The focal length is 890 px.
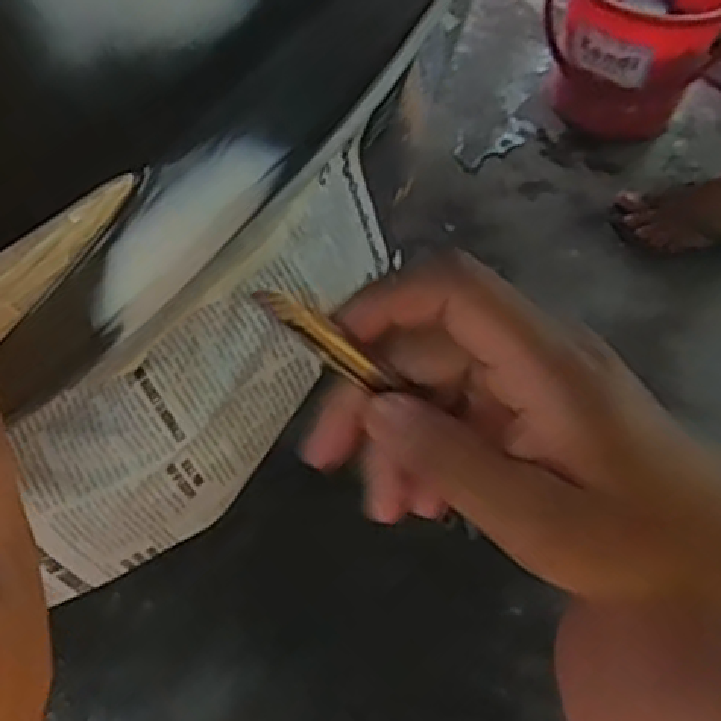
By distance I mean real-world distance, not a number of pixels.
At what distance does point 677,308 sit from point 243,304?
0.911 m

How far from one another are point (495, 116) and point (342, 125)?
1176 millimetres

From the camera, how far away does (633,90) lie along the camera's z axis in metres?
1.322

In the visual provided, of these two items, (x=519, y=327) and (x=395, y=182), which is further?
(x=395, y=182)

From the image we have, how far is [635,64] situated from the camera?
128.8 cm

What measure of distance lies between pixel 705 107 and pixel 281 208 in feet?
4.226

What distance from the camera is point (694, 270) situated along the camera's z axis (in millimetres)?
1208

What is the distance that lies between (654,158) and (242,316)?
45.47 inches

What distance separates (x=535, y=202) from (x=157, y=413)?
3.271ft

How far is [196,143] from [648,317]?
0.963 metres

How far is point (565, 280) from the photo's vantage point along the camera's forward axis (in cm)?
119.9

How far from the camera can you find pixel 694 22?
1.243m

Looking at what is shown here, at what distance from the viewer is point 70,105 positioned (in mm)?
245

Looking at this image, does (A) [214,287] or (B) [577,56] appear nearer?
(A) [214,287]

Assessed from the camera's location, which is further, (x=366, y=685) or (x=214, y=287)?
(x=366, y=685)

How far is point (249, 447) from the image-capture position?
446 mm

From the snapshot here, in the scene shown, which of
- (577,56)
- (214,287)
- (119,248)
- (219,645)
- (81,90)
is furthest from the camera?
(577,56)

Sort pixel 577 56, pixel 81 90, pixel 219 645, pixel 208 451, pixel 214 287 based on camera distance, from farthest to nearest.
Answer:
pixel 577 56 → pixel 219 645 → pixel 208 451 → pixel 214 287 → pixel 81 90

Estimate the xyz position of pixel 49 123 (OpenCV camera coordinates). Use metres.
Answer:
(-0.086, -0.066, 0.244)

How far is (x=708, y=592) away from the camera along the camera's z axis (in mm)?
322

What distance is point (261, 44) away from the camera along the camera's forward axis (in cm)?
31.3

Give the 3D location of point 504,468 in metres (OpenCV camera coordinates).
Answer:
(0.044, 0.033, 0.274)

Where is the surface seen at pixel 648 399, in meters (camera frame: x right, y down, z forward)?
(0.093, 0.013, 0.291)
